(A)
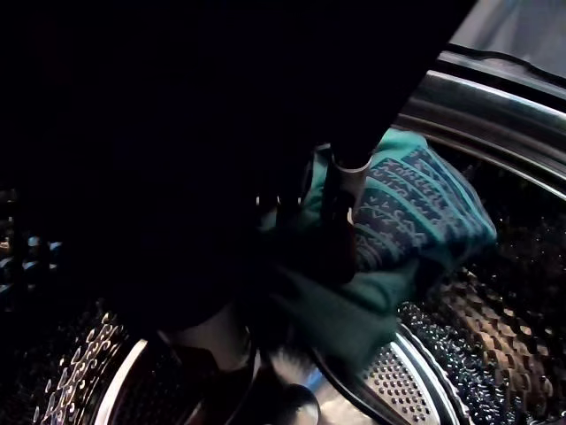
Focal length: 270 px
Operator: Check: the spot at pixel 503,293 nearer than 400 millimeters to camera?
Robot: Yes
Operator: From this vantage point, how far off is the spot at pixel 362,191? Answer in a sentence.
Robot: The depth at the spot at pixel 362,191 is 107 millimeters.
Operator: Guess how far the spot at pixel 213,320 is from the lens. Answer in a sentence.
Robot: Relative to the camera, the spot at pixel 213,320 sits at a depth of 125 millimeters.
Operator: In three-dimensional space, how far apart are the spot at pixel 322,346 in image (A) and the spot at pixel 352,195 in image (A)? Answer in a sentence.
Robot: The spot at pixel 352,195 in image (A) lies at a distance from the spot at pixel 322,346 in image (A) of about 75 millimeters.
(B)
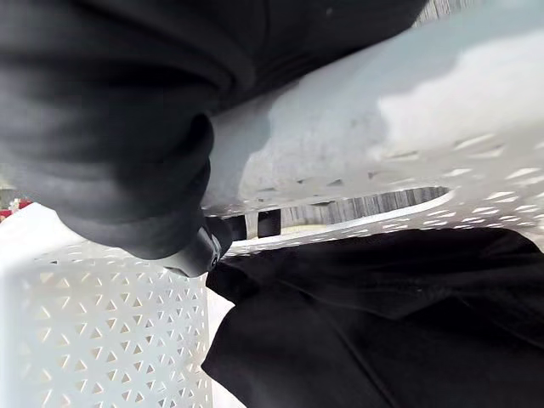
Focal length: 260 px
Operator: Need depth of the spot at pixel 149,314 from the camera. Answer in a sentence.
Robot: The range from the camera to the spot at pixel 149,314 is 195 millimeters.
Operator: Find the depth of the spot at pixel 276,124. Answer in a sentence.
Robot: From where the picture was taken, the spot at pixel 276,124 is about 63 millimeters away.
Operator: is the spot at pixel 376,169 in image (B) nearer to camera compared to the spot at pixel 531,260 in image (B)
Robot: Yes
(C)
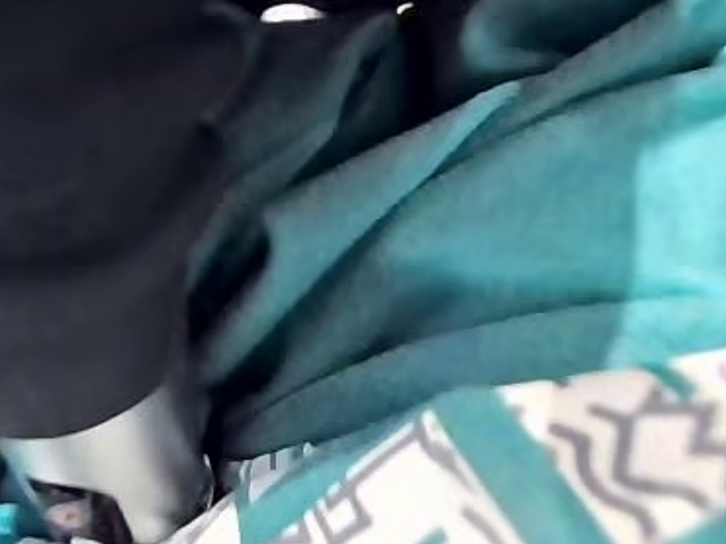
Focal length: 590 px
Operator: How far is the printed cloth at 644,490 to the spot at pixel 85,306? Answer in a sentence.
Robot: The spot at pixel 85,306 lies at a distance from the printed cloth at 644,490 of about 71 millimeters.
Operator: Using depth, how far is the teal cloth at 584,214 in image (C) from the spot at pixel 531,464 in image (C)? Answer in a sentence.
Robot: Taking depth into account, the teal cloth at 584,214 in image (C) and the spot at pixel 531,464 in image (C) are 31 millimeters apart.
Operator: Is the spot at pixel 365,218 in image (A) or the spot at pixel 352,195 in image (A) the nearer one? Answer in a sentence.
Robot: In the depth comparison of the spot at pixel 365,218 in image (A) and the spot at pixel 352,195 in image (A), the closer one is the spot at pixel 352,195 in image (A).
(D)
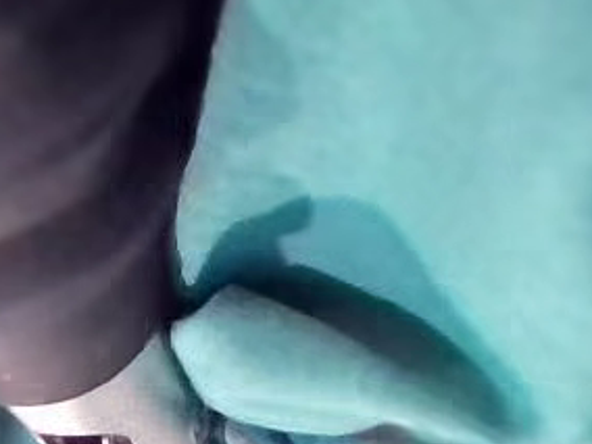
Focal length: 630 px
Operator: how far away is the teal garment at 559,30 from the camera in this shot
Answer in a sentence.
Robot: Measured from the camera, the teal garment at 559,30 is 47 millimeters away.
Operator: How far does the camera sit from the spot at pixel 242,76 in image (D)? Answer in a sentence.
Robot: The range from the camera to the spot at pixel 242,76 in image (D) is 61 millimeters.
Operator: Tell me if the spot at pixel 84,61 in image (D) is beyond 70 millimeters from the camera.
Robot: No
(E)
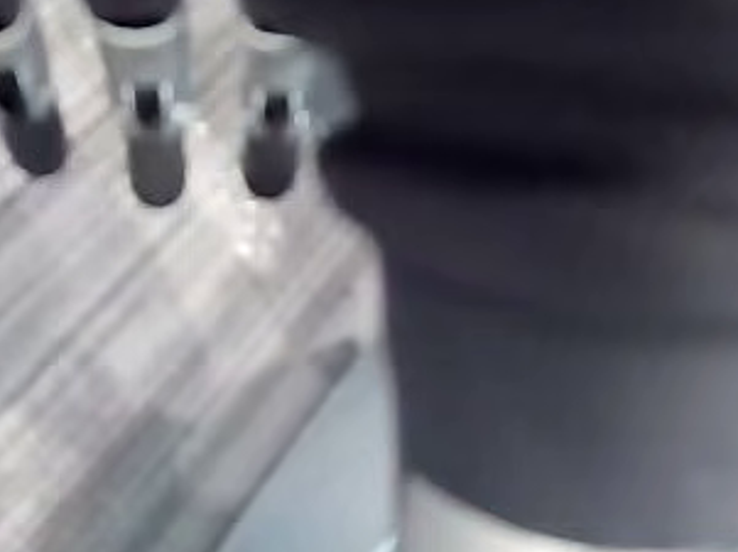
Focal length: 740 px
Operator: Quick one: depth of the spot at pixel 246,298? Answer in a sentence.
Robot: The spot at pixel 246,298 has a depth from the camera of 634 millimeters.
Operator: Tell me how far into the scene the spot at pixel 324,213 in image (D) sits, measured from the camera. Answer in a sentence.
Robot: The camera sees the spot at pixel 324,213 in image (D) at a depth of 67 millimeters.
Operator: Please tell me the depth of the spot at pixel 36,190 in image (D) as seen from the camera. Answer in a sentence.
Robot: The camera is separated from the spot at pixel 36,190 in image (D) by 60 millimeters.
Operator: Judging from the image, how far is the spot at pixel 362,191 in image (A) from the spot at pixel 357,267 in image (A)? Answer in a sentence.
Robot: The real-world distance between the spot at pixel 362,191 in image (A) and the spot at pixel 357,267 in image (A) is approximately 44 millimeters.
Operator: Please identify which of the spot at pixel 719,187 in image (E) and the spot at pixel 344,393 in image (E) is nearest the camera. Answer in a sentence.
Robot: Between the spot at pixel 344,393 in image (E) and the spot at pixel 719,187 in image (E), the nearer to the camera turns out to be the spot at pixel 719,187 in image (E).
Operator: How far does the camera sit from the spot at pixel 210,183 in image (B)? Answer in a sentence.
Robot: From where the picture was taken, the spot at pixel 210,183 in image (B) is about 81 millimeters away.
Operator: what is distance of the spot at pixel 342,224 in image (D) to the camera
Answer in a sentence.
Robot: The camera sees the spot at pixel 342,224 in image (D) at a depth of 67 millimeters.
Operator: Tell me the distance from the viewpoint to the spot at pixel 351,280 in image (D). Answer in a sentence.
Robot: As far as I can tell, the spot at pixel 351,280 in image (D) is 70 millimeters from the camera.
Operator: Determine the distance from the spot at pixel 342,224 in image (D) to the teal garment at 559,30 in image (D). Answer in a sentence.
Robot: A string stretched from the spot at pixel 342,224 in image (D) to the teal garment at 559,30 in image (D) would measure 28 millimeters.
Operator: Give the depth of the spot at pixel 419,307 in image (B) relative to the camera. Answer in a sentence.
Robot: The spot at pixel 419,307 in image (B) appears at a camera distance of 146 millimeters.
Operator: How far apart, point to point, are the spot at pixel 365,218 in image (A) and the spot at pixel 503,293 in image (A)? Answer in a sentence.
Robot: The spot at pixel 365,218 in image (A) and the spot at pixel 503,293 in image (A) are 271 millimeters apart.
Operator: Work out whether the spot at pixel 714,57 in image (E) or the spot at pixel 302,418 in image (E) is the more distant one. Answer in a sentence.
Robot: Of the spot at pixel 714,57 in image (E) and the spot at pixel 302,418 in image (E), the one farther from the camera is the spot at pixel 302,418 in image (E).
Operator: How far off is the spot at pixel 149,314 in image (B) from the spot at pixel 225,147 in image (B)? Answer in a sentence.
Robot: A string stretched from the spot at pixel 225,147 in image (B) to the spot at pixel 149,314 in image (B) would measure 174 millimeters.
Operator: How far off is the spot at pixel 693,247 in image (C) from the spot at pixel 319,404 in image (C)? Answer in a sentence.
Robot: The distance from the spot at pixel 319,404 in image (C) to the spot at pixel 693,247 in image (C) is 52 millimeters.
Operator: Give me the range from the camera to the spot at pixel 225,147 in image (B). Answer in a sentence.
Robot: The estimated depth of the spot at pixel 225,147 in image (B) from the camera is 71 millimeters.
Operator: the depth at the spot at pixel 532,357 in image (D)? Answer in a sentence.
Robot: From where the picture was taken, the spot at pixel 532,357 in image (D) is about 63 millimeters away.
